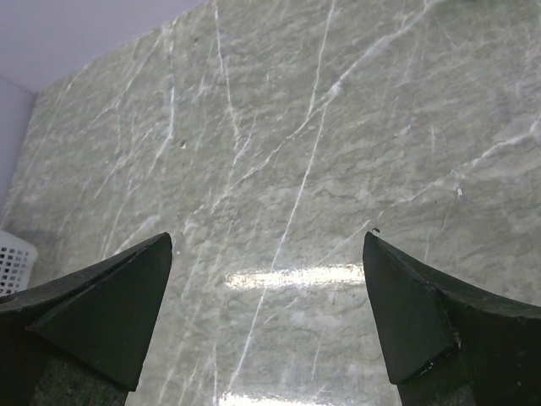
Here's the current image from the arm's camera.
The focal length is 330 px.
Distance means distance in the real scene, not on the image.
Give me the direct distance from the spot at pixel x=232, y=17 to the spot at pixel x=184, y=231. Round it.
Roughly 35 centimeters in a straight line.

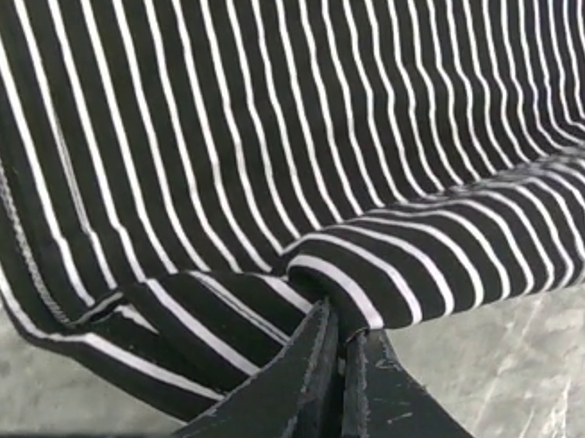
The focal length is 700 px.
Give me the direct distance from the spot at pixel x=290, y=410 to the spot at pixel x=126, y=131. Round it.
Roughly 17 centimeters in a straight line.

